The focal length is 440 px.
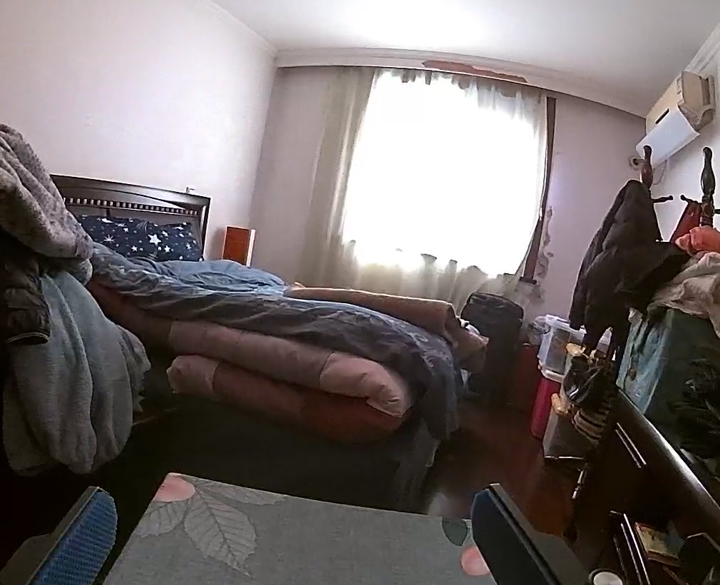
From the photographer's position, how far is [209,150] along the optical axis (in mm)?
3094

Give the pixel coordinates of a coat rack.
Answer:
[708,184]

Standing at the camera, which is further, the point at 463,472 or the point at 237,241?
the point at 237,241

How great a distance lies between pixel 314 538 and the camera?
0.519 m

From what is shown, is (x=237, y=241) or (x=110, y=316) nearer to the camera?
(x=110, y=316)

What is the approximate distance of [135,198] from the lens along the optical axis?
246.8 cm

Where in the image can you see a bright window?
(440, 175)

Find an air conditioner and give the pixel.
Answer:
(672, 124)

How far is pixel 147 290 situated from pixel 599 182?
326.4cm

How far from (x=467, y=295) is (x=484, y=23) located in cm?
203.6

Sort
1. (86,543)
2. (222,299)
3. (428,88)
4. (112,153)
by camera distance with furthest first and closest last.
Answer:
(428,88), (112,153), (222,299), (86,543)

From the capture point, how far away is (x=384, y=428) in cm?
79.8

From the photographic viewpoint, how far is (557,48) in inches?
99.32

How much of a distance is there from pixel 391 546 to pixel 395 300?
23.81 inches

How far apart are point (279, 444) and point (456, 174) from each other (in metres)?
2.906

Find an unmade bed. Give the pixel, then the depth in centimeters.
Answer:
(298, 344), 88.9 centimeters

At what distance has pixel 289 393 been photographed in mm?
868

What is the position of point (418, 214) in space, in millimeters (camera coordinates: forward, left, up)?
(3406, -471, 620)

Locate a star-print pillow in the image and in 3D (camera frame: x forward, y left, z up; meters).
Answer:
[141, 235], at (2.191, 1.185, 0.353)

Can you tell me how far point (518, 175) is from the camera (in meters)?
3.173

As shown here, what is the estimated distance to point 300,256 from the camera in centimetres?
367.7

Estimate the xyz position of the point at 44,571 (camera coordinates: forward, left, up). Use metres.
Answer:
(0.055, 0.060, -0.053)
